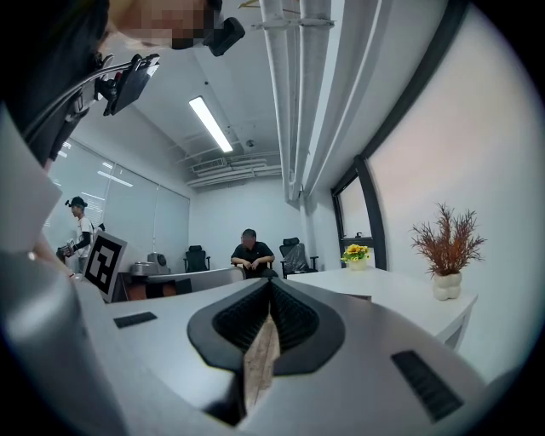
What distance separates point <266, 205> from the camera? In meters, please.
3.29 m
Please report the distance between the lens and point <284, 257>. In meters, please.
2.47 m
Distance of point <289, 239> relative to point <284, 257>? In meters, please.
0.40 m
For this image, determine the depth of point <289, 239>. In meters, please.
2.68 m
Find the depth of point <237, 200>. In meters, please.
3.41 m
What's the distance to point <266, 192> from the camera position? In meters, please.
3.37 m
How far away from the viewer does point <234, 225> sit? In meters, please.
3.27 m
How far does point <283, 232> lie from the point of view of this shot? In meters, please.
3.11 m
